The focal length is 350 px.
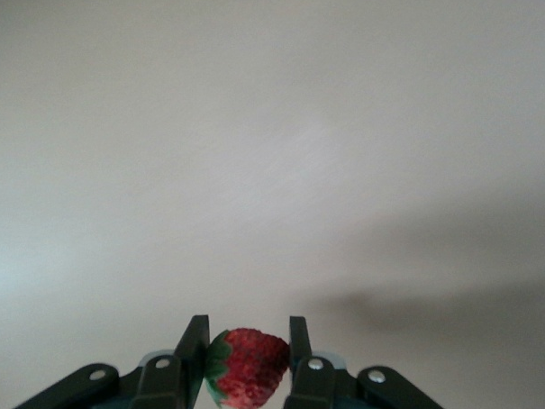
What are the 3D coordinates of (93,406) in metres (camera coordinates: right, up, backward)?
(-0.052, -0.058, -0.099)

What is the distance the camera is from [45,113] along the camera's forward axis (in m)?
0.313

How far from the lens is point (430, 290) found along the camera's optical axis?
223mm

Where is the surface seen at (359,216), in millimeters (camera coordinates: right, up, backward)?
(59, -8, -234)

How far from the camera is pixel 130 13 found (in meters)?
0.281

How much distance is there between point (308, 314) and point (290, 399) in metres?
0.157

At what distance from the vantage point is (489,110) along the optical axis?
0.209m

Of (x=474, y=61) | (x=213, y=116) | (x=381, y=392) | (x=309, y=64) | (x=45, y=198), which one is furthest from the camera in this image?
(x=45, y=198)

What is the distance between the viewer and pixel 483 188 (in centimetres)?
21.1

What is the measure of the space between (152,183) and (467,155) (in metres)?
0.228

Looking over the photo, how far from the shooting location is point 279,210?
0.821 ft

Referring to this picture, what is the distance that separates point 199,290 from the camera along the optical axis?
0.273m

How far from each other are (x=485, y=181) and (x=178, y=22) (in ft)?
0.805

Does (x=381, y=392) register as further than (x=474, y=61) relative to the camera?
No

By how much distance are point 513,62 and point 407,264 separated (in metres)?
0.136

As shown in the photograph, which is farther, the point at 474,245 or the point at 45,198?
the point at 45,198

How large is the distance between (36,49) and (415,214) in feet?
1.144

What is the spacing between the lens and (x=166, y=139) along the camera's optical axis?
0.276m

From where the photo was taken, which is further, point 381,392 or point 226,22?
point 226,22

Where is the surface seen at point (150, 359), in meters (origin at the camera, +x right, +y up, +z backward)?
(-0.042, -0.054, -0.119)

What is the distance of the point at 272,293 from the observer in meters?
0.254

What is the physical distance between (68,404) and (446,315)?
0.210 meters

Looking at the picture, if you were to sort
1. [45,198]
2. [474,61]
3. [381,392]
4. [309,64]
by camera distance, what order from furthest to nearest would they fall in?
[45,198], [309,64], [474,61], [381,392]
